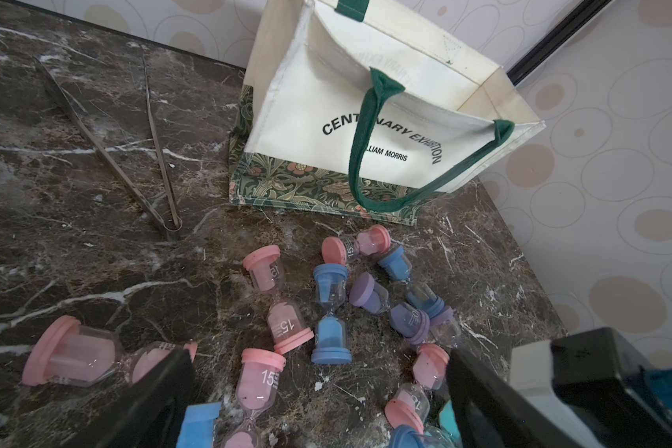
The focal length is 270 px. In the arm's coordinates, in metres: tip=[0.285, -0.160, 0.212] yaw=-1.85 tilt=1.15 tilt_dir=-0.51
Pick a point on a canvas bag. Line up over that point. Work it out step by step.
Canvas bag: at (367, 105)
Going straight down, the gripper lands at: (219, 396)
Offset right in the picture ≈ 0.048 m
Offset up in the picture ≈ 0.183 m
Picture right, in the arm's axes = (cos(yaw), sin(yaw)) = (cos(-1.85), sin(-1.85)) = (-0.276, -0.961)
Picture up, in the arm's axes = (-sin(yaw), cos(yaw)) = (0.961, -0.276)
Move = offset right × picture right + offset up × picture up = 0.048 × (-0.276, -0.961) + 0.183 × (0.961, -0.276) = (0.163, -0.097) m
Target = tip + move = (0.285, -0.160) + (0.163, -0.097) = (0.448, -0.257) m
Distance to move = √(0.163² + (-0.097)²) = 0.190 m
Already lined up (within 0.02 m)? 0.190 ≥ 0.02, so no
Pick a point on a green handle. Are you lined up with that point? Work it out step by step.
Green handle: at (386, 87)
Going straight down, the gripper lands at: (219, 396)
Offset right in the picture ≈ 0.054 m
Offset up in the picture ≈ 0.185 m
Picture right, in the arm's axes = (cos(yaw), sin(yaw)) = (cos(-1.85), sin(-1.85)) = (-0.276, -0.961)
Picture up, in the arm's axes = (-sin(yaw), cos(yaw)) = (0.961, -0.276)
Move = offset right × picture right + offset up × picture up = 0.054 × (-0.276, -0.961) + 0.185 × (0.961, -0.276) = (0.163, -0.103) m
Target = tip + move = (0.285, -0.160) + (0.163, -0.103) = (0.448, -0.263) m
Distance to move = √(0.163² + (-0.103)²) = 0.193 m
Lined up (within 0.02 m)? 0.193 ≥ 0.02, so no
